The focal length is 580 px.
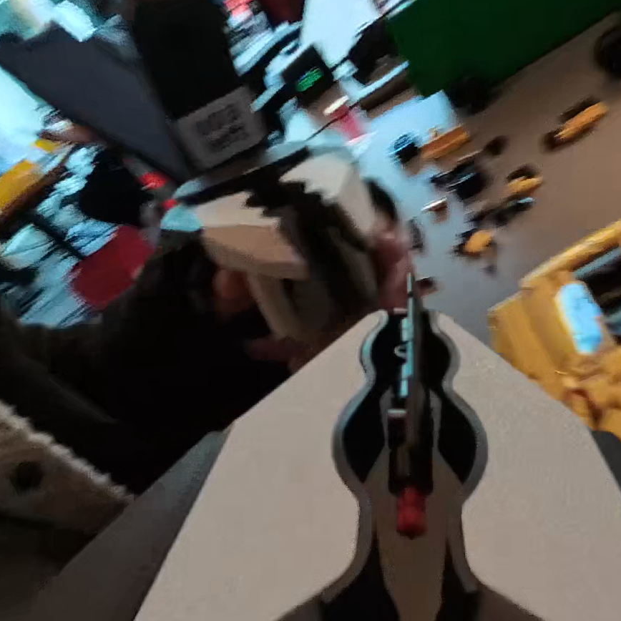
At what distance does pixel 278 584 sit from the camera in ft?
0.226

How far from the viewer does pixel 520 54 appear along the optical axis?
0.528m

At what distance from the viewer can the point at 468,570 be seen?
66 mm

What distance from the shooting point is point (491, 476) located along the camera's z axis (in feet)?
0.262

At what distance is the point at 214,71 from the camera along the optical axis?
1.017 feet

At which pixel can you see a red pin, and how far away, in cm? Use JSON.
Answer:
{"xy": [408, 511], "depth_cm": 9.8}

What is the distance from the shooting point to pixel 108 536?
80mm

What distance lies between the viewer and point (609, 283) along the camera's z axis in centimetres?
22.4
